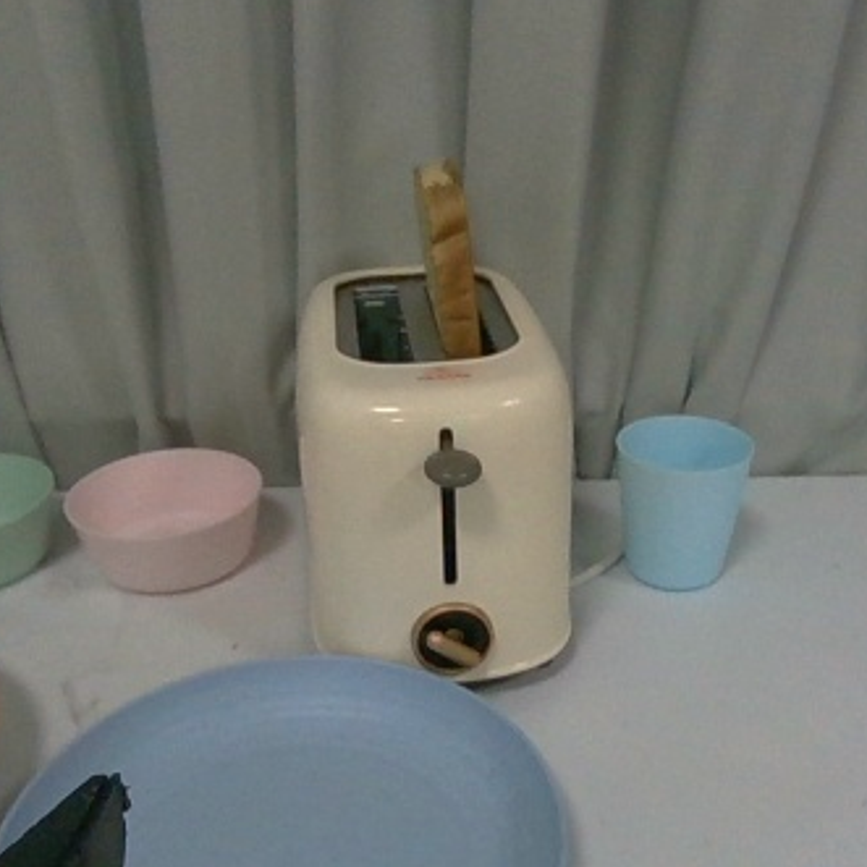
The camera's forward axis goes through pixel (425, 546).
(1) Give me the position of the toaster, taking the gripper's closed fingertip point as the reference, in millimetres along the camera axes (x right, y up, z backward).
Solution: (-2, 59, -347)
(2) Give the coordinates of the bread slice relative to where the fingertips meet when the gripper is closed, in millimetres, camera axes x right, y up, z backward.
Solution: (-2, 192, -398)
